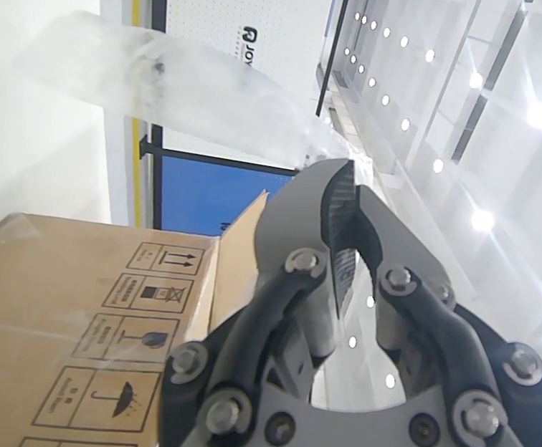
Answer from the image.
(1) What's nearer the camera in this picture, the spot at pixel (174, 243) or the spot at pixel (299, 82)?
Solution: The spot at pixel (174, 243).
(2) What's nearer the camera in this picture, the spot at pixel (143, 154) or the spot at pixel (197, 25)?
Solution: The spot at pixel (197, 25).
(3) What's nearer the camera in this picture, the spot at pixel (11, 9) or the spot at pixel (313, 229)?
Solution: The spot at pixel (313, 229).
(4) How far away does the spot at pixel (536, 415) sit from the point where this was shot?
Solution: 5.9 cm.
